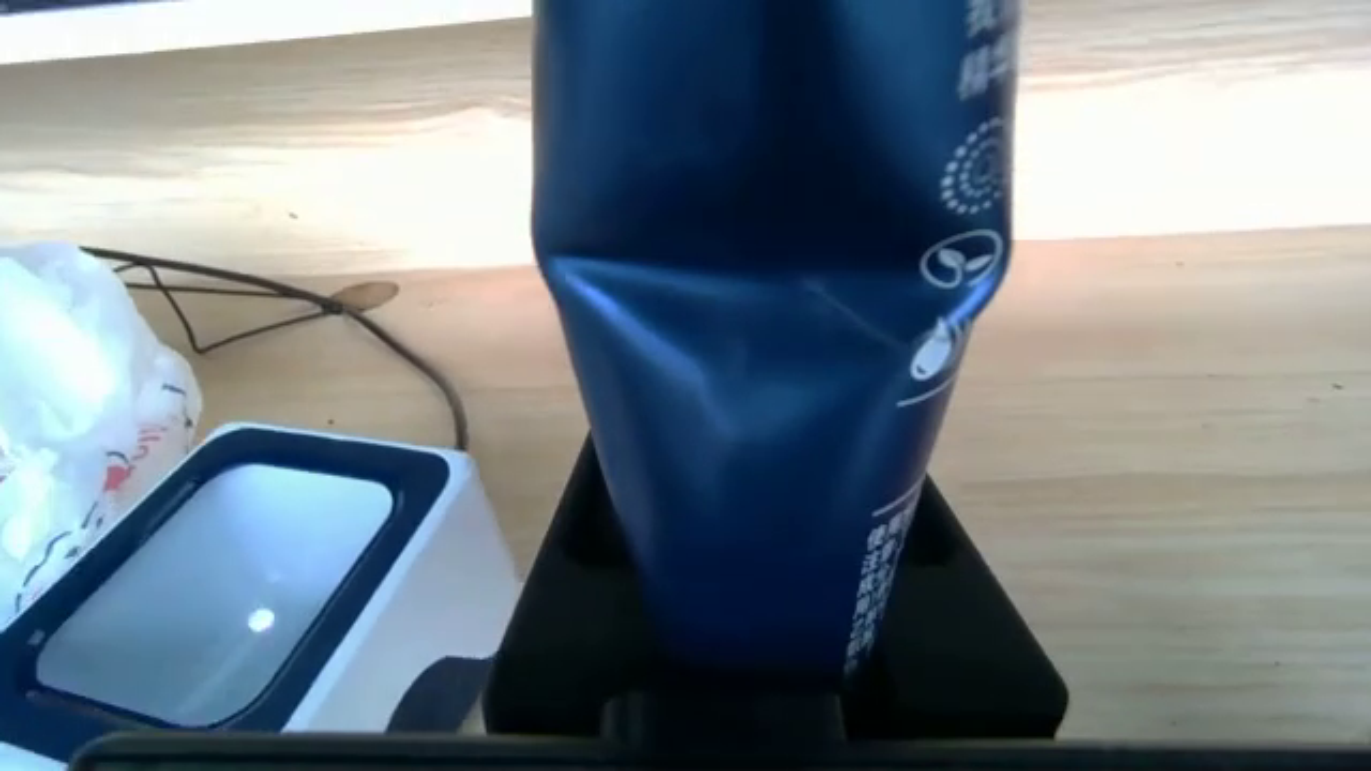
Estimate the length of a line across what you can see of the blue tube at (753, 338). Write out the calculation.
Real span ≈ 3.0 cm
Endpoints: (568, 338), (965, 338)
Span in the image = 965 − 568 = 397 px
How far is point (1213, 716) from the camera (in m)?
0.191
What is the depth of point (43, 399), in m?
0.269
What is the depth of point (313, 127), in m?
0.429
